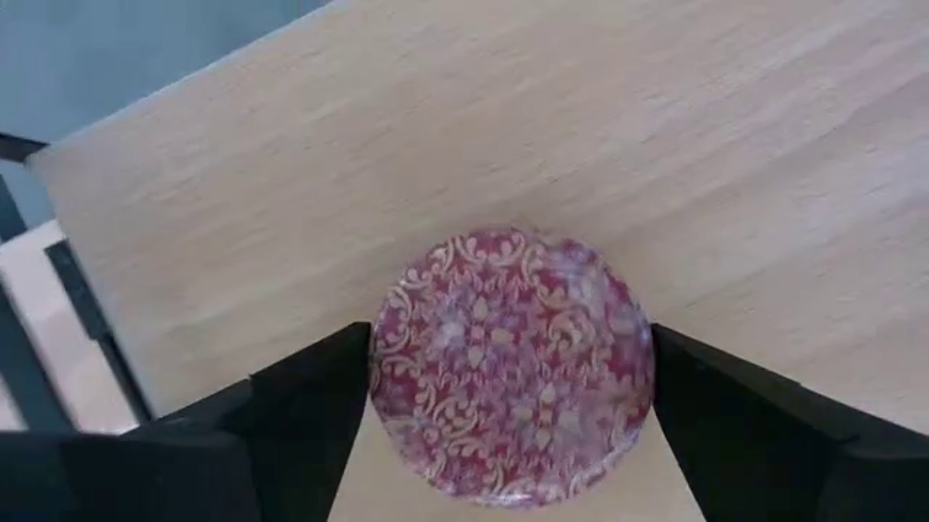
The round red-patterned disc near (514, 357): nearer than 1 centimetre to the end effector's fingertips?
no
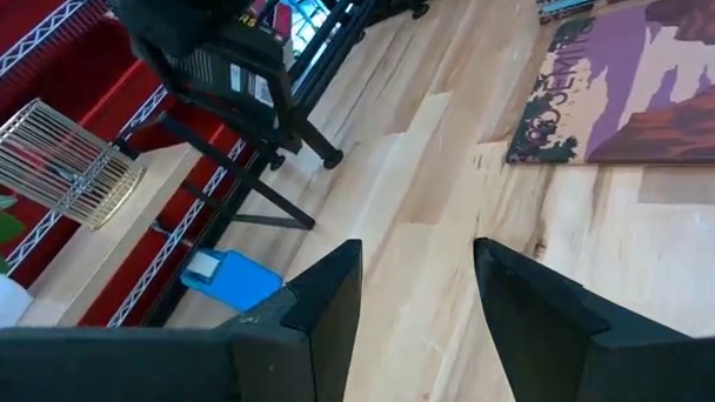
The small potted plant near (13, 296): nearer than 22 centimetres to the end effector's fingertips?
no
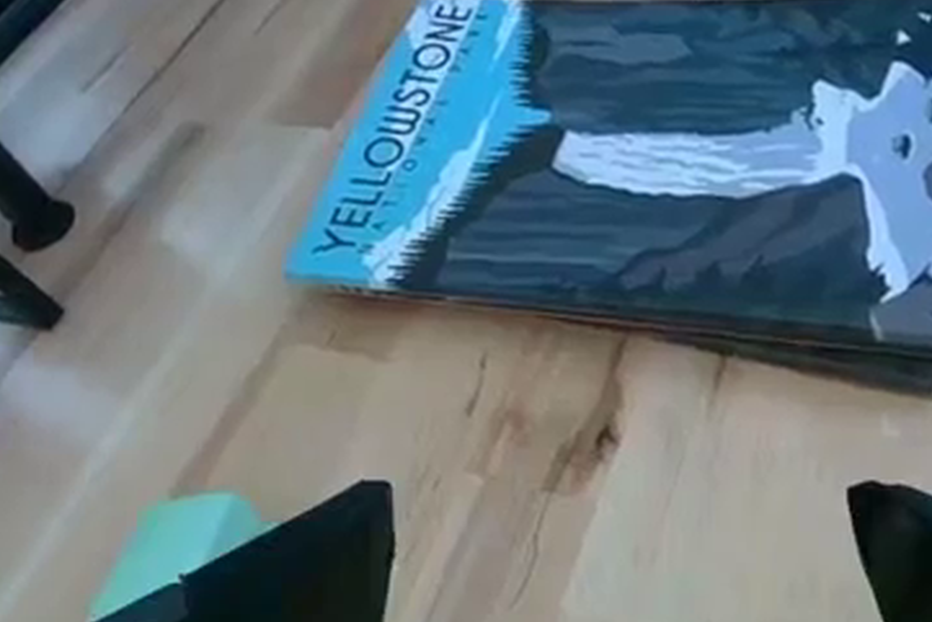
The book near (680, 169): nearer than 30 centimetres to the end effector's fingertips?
yes
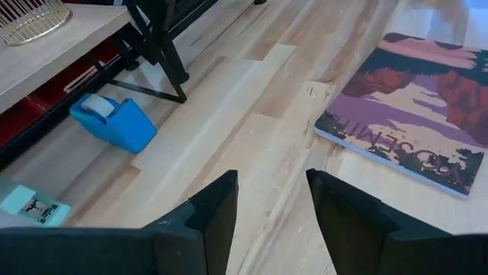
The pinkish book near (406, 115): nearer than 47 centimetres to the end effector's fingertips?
yes
